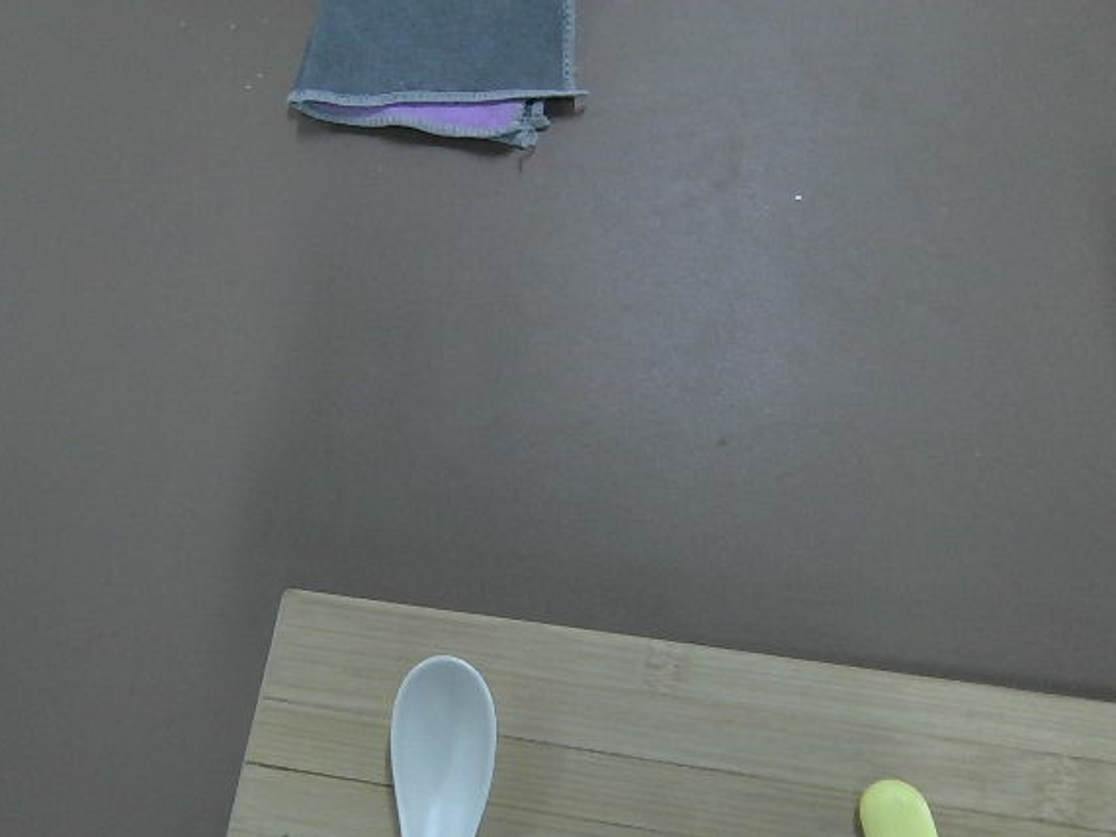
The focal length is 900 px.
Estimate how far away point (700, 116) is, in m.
0.42
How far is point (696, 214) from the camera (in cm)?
40.5
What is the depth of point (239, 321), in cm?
40.2
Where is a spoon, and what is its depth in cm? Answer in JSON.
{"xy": [444, 708], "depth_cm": 30.8}
